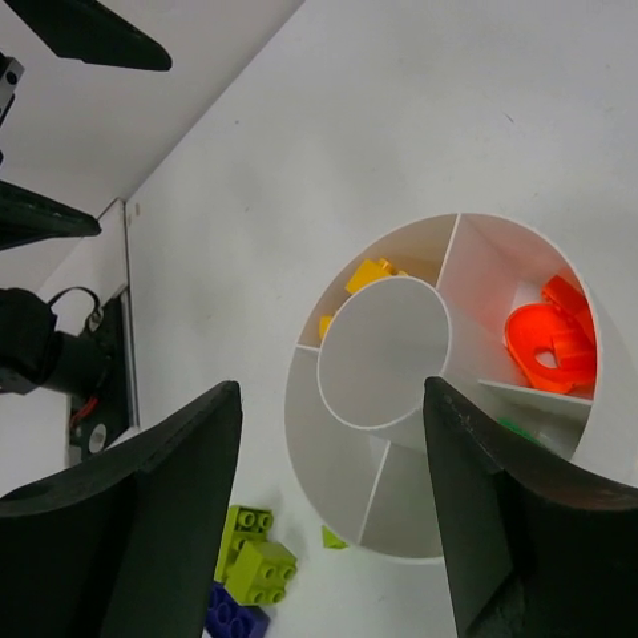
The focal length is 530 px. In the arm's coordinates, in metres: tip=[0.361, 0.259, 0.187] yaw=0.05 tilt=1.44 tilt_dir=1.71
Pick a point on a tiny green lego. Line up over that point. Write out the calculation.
Tiny green lego: at (261, 572)
Where the gripper would land: (527, 494)
Error right in the picture ~ -0.161 m
Error up in the picture ~ -0.026 m
Picture right, in the arm's axes = (cos(yaw), sin(yaw)) = (cos(0.05), sin(0.05)) = (0.999, 0.050)
Picture up, in the arm's axes = (-sin(yaw), cos(yaw)) = (-0.050, 0.999)
Move = error right * picture right + error up * picture up = -0.161 * (0.999, 0.050) + (-0.026) * (-0.050, 0.999) = (-0.160, -0.034) m
New position = tip + move = (0.361, 0.259) + (-0.160, -0.034) = (0.201, 0.225) m
Distance to move = sqrt((-0.160)**2 + (-0.034)**2) = 0.164 m
Lined up before moving (within 0.02 m)? 0.164 >= 0.02, so no
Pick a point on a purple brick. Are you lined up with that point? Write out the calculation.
Purple brick: at (229, 618)
Where the gripper would land: (527, 494)
Error right in the picture ~ -0.205 m
Error up in the picture ~ -0.050 m
Picture right, in the arm's axes = (cos(yaw), sin(yaw)) = (cos(0.05), sin(0.05)) = (0.999, 0.050)
Picture up, in the arm's axes = (-sin(yaw), cos(yaw)) = (-0.050, 0.999)
Move = error right * picture right + error up * picture up = -0.205 * (0.999, 0.050) + (-0.050) * (-0.050, 0.999) = (-0.202, -0.060) m
New position = tip + move = (0.361, 0.259) + (-0.202, -0.060) = (0.159, 0.199) m
Distance to move = sqrt((-0.202)**2 + (-0.060)**2) = 0.211 m
Lined up (within 0.02 m)? 0.211 >= 0.02, so no
